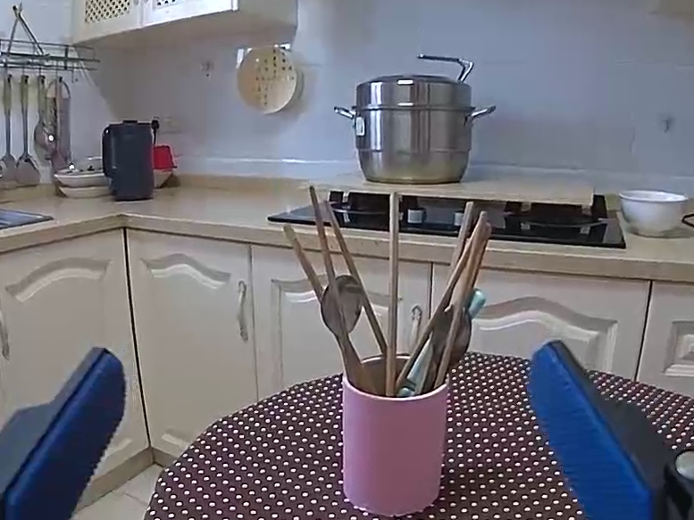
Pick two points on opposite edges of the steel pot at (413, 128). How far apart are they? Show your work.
Real span ≈ 31.0 cm
Edges: (355, 142), (484, 116)
Apparent span = sqrt((484 - 355)^2 + (142 - 116)^2) = 132 px
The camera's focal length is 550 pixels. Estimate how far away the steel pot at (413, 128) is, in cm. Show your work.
Depth = focal length * real span / apparent span = 550 * 31.0 / 132 = 129.2 cm
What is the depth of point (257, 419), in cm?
52.5
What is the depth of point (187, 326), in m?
1.31
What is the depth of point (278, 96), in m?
1.73
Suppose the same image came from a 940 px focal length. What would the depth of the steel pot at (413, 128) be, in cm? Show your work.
Depth = focal length * real span / apparent span = 940 * 31.0 / 132 = 220.8 cm
